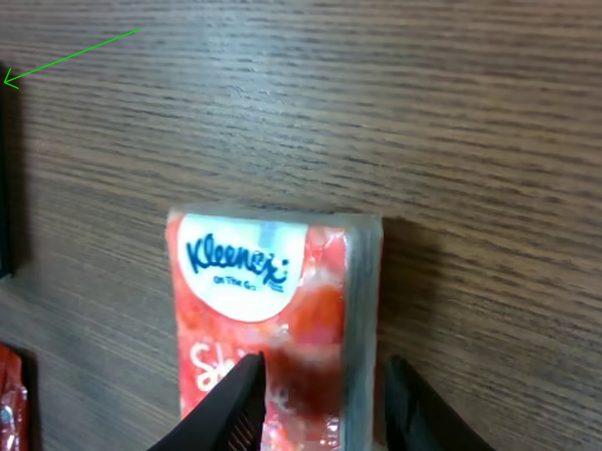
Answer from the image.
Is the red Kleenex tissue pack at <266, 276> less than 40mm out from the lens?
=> No
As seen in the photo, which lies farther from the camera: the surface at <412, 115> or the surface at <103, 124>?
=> The surface at <103, 124>.
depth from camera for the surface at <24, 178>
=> I'd estimate 178mm.
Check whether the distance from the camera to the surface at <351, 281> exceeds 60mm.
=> Yes
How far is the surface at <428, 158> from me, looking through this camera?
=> The surface at <428, 158> sits about 102mm away.
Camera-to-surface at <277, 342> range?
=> 95mm or so.
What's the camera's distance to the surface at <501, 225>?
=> Around 97mm.
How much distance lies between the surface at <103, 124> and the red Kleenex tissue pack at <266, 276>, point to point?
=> That's roughly 101mm.
